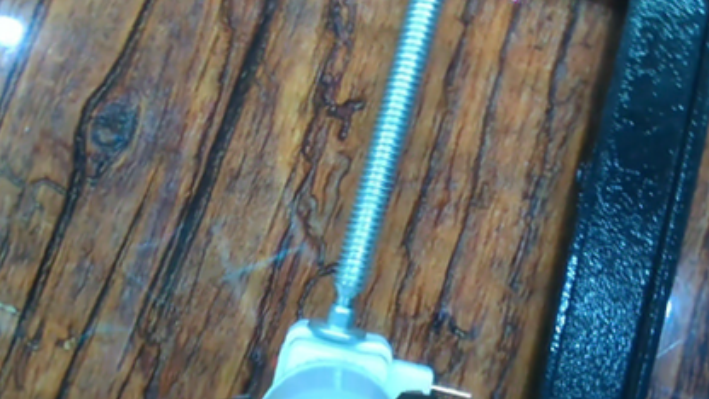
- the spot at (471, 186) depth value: 13 in
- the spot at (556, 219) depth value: 13 in
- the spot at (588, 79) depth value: 13 in
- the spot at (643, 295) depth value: 12 in
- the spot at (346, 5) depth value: 13 in
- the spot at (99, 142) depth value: 13 in
